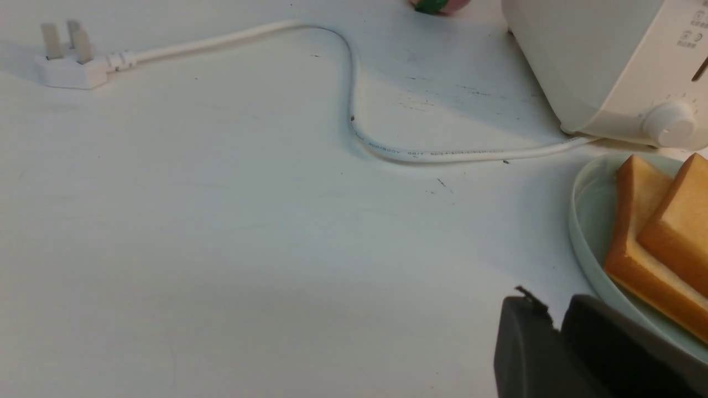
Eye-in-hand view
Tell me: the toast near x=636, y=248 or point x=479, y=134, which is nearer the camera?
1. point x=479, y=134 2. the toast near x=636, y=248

2

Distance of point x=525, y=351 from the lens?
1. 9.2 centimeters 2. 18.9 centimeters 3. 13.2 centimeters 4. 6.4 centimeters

1

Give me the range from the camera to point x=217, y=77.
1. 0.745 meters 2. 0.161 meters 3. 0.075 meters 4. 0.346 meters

4

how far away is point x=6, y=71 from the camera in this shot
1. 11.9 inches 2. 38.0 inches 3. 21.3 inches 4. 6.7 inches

1

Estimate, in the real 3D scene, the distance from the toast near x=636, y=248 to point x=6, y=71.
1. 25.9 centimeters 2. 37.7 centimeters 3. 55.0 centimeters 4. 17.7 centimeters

2

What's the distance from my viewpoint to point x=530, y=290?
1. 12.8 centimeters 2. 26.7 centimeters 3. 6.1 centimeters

2

